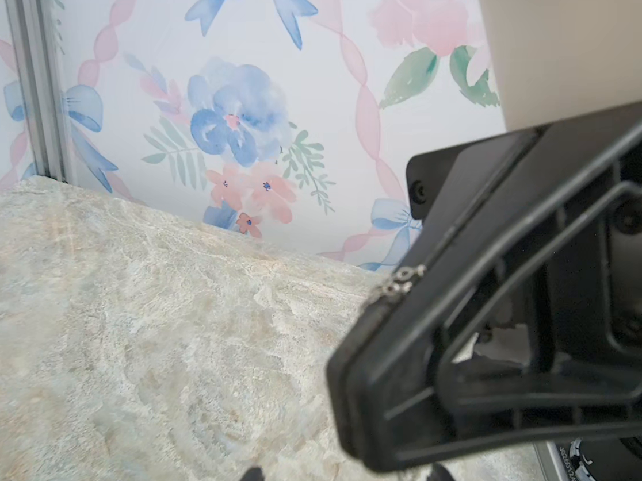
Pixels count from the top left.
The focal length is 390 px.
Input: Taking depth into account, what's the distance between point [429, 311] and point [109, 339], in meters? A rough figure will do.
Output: A straight line from point [429, 311] to point [109, 339] would be 0.40 meters long.
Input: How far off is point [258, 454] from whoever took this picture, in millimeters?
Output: The depth of point [258, 454] is 314 millimeters.
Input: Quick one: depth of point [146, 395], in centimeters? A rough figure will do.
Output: Point [146, 395] appears at a camera distance of 34 centimeters.
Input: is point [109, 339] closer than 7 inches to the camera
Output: no
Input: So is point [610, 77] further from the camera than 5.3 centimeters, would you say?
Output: yes
